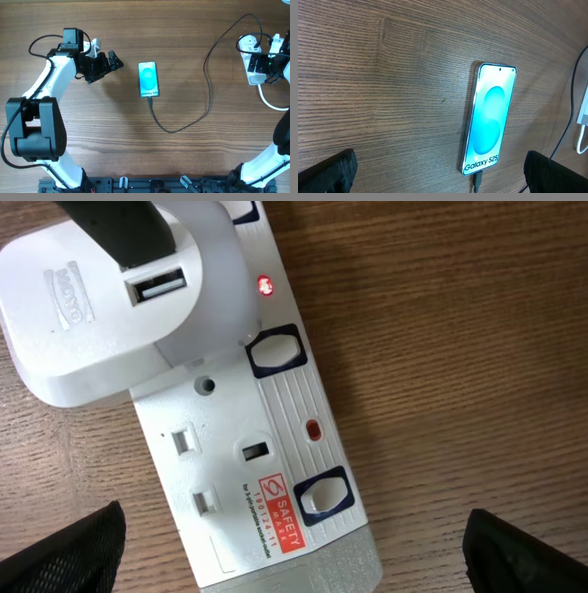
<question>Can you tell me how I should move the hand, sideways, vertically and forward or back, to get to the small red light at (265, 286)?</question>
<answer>Move 1.0 centimeters to the left, 5.5 centimeters up and 5.2 centimeters forward.</answer>
